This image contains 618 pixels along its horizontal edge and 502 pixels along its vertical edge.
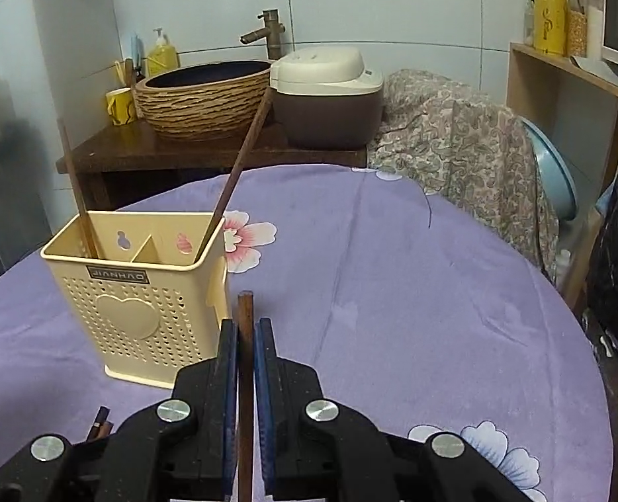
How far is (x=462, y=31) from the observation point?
1.050 m

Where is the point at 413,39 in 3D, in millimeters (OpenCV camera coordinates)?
(336, -625, 1084)

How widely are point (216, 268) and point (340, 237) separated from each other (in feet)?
0.877

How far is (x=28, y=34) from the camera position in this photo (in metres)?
0.754

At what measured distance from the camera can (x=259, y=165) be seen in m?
0.860

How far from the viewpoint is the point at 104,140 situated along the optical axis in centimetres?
100.2

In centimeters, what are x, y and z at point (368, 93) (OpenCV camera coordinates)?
(12.3, -30.3, 74.9)

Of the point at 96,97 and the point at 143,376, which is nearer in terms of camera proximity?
the point at 143,376

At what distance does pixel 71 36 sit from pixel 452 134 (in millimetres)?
1028

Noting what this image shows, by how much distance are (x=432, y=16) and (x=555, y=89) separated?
47.4cm

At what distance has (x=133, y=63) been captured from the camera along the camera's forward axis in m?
1.132

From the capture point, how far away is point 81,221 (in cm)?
31.7

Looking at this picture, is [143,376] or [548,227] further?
[548,227]

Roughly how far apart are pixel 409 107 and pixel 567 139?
2.113 ft

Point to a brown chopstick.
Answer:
(243,463)

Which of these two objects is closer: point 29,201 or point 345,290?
point 345,290

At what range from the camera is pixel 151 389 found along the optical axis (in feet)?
1.145

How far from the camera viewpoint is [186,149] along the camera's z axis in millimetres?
883
